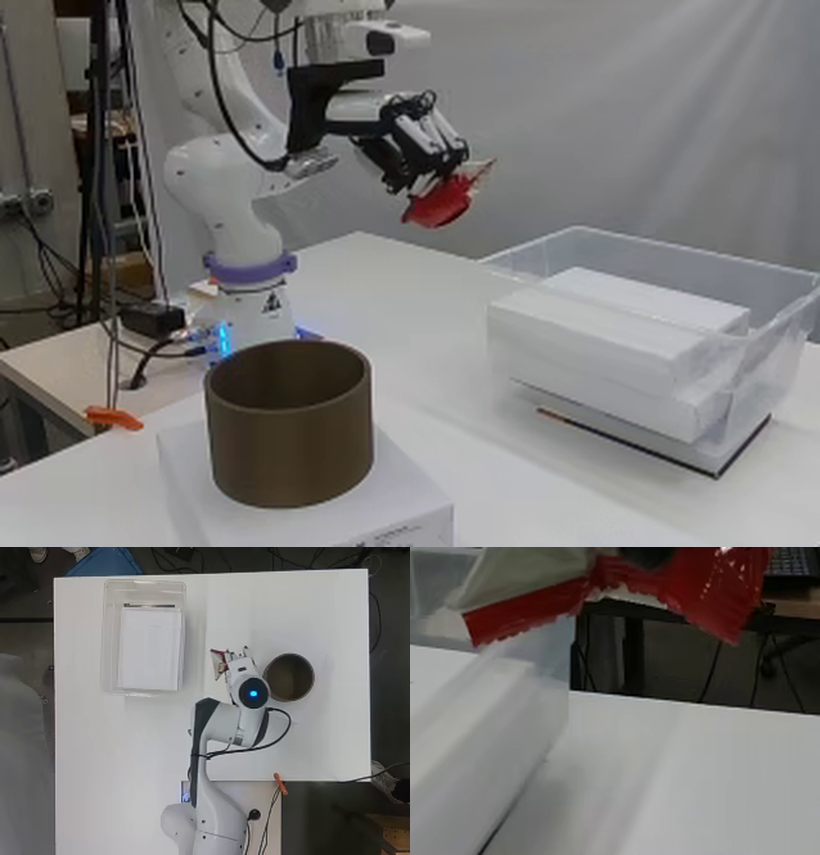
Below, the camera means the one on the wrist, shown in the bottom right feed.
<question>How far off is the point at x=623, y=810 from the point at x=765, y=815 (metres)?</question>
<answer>0.122 m</answer>
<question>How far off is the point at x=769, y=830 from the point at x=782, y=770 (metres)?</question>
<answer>0.075 m</answer>
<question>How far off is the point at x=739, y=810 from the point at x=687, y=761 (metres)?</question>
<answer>0.075 m</answer>
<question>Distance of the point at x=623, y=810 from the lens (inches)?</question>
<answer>19.1 in</answer>
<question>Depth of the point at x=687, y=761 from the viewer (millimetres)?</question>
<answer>532 mm</answer>
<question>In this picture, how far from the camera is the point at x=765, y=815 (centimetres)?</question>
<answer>47.2 cm</answer>
